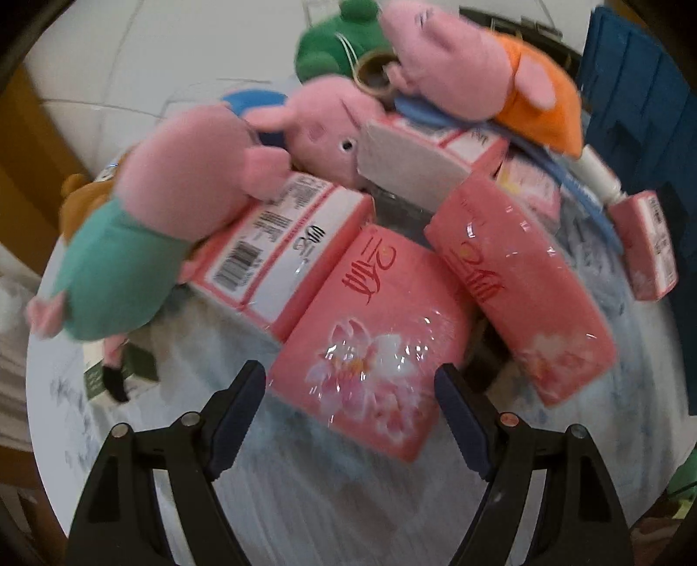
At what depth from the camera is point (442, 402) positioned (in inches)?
4.11

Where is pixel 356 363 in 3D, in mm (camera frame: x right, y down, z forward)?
(4, 34, 129)

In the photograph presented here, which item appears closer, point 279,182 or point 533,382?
point 533,382

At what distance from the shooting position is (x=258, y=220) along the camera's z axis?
6.61 inches

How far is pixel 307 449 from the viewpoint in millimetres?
159

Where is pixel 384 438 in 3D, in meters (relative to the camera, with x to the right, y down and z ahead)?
(0.018, 0.069, 0.115)

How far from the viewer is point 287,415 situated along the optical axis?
169 millimetres

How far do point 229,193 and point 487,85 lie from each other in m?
0.179

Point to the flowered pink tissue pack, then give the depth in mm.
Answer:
[370,343], 133 mm

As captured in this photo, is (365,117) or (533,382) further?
(365,117)

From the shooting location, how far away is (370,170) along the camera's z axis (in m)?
0.187

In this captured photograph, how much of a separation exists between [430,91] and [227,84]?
1.647 ft

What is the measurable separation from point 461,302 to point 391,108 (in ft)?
0.509

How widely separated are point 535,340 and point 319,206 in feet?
0.495

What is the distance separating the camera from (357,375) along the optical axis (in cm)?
12.7

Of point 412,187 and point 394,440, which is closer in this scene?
point 394,440

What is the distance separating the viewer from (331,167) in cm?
20.6

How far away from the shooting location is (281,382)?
12.8cm
